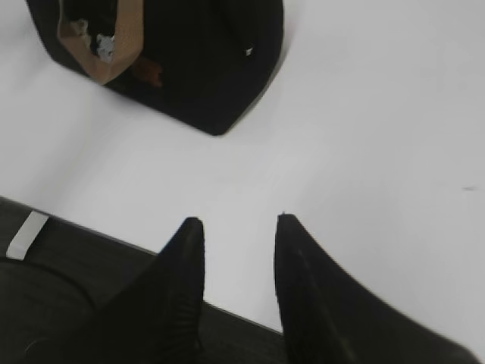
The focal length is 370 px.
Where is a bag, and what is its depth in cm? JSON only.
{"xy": [195, 60], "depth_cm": 33.5}
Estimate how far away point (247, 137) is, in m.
0.41
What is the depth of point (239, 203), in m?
0.37
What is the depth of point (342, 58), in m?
0.46
